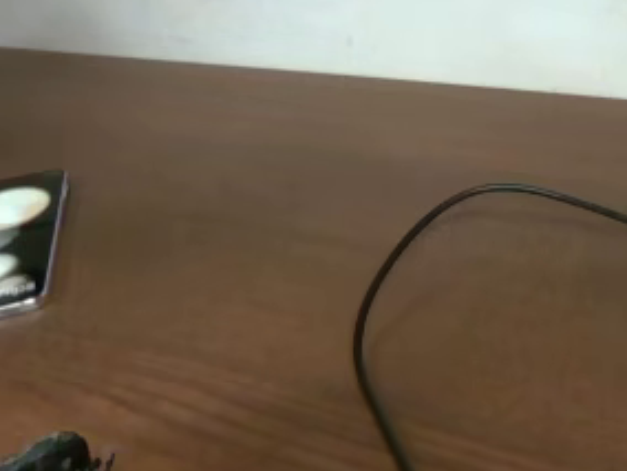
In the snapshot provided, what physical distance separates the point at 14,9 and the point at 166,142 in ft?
1.206

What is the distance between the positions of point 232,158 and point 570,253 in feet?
0.912

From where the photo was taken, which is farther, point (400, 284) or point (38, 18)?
point (38, 18)

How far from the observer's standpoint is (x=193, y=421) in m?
0.341

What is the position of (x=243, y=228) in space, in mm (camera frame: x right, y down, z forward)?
(-42, -4, 477)

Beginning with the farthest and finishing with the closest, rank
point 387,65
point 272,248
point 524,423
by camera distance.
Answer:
1. point 387,65
2. point 272,248
3. point 524,423

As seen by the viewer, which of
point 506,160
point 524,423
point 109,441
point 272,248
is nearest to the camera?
point 524,423

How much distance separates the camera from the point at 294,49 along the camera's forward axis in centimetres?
70.7

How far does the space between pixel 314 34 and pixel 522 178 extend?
0.955 ft

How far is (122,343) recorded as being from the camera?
0.397 meters

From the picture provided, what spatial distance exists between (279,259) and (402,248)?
0.074 meters

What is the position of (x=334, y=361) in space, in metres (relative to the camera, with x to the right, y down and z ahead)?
(0.012, 0.062, 0.359)

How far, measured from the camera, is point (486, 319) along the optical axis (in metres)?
0.365

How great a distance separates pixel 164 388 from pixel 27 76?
21.30 inches

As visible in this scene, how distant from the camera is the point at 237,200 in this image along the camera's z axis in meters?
0.511

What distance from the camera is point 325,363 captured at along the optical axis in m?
0.359

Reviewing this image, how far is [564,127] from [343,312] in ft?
0.877

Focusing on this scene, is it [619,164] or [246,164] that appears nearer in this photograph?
[619,164]

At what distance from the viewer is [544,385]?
1.049 ft

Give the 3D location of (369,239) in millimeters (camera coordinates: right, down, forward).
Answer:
(36, 3, 445)

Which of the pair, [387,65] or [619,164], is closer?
[619,164]

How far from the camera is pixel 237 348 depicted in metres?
0.380

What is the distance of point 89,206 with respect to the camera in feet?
1.751
